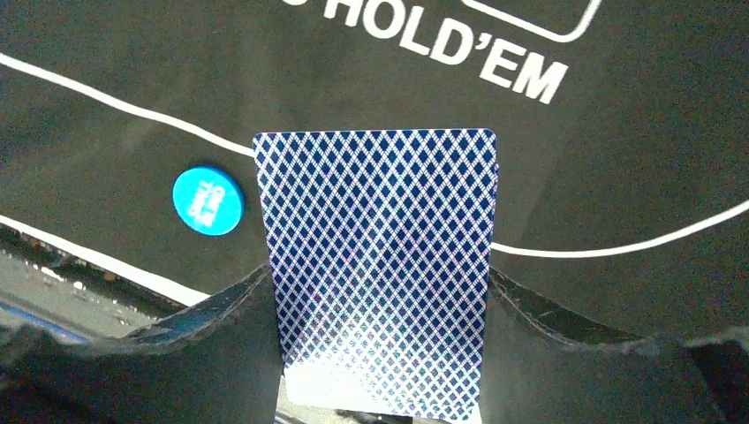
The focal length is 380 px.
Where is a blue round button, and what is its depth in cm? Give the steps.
Position in the image: (207, 196)
Edge pixels: (181, 174), (234, 226)
Size in pixels = sqrt((234 - 181)^2 + (226 - 174)^2) = 74 px
Actual size: about 5.0 cm
Depth = focal length * actual size / size in pixels = 380 * 5.0 / 74 = 25.7 cm
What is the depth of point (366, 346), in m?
0.118
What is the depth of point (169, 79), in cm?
23.8
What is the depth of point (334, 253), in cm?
10.9
